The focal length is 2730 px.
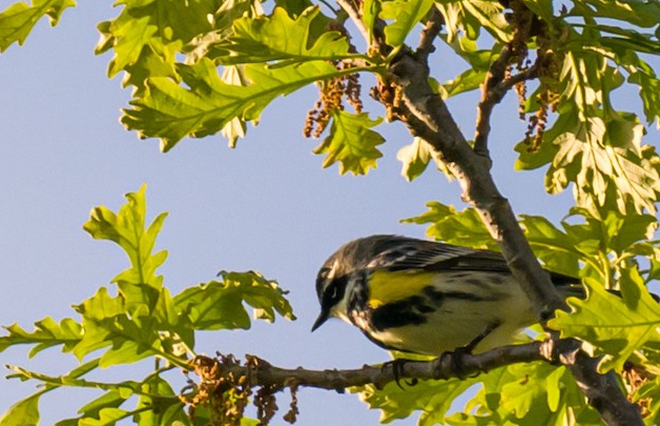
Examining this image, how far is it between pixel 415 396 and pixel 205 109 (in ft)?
7.12

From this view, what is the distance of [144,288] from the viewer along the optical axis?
9100 millimetres

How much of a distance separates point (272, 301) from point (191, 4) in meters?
1.19

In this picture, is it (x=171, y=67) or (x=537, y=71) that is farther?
(x=171, y=67)

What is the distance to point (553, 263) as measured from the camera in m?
9.69

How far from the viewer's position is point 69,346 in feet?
30.1

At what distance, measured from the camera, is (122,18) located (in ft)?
35.0

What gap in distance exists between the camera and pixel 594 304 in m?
6.74

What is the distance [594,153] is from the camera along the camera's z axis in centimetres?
1012

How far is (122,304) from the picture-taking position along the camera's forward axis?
9.10 meters

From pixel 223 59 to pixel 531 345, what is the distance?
1.38 m

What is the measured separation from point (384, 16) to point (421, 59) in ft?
2.40

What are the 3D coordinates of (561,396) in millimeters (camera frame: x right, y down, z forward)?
(824, 650, 9673)

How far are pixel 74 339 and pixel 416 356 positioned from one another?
3.78 meters

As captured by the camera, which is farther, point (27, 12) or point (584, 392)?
point (27, 12)

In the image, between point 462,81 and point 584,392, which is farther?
point 462,81

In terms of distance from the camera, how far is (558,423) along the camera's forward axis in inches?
383

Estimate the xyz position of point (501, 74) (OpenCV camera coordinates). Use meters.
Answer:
(0.55, -0.44, 8.67)

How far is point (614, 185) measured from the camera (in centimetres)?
1005

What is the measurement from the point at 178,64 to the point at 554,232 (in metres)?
1.48

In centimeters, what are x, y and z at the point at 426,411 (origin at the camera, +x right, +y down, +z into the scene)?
(37, 75, 1035)
